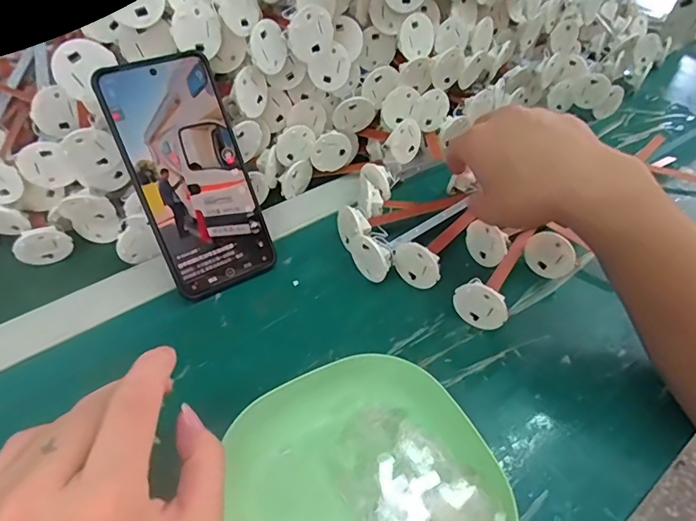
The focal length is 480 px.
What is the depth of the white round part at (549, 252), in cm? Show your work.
Edge pixels: (523, 255), (576, 255)
Actual size ≈ 4.3 cm
Apparent size = 576 - 523 = 53 px
Depth = focal length × actual size / apparent size = 480 × 4.3 / 53 = 38.9 cm
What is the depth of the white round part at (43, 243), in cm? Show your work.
Edge pixels: (13, 254), (72, 239)
Actual size ≈ 4.8 cm
Apparent size = √((72 - 13)² + (254 - 239)²) = 61 px
Depth = focal length × actual size / apparent size = 480 × 4.8 / 61 = 37.8 cm
